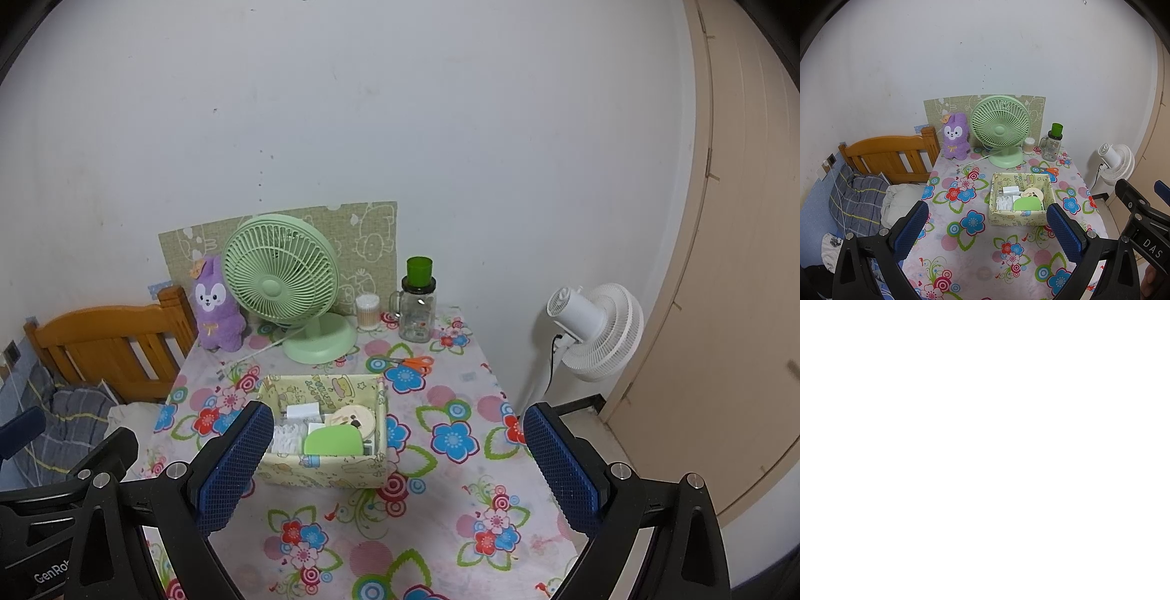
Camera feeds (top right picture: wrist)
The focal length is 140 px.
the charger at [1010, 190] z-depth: 477 mm
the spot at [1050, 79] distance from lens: 539 mm
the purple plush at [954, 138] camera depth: 640 mm
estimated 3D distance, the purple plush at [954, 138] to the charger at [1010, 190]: 351 mm
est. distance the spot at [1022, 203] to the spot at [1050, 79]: 565 mm
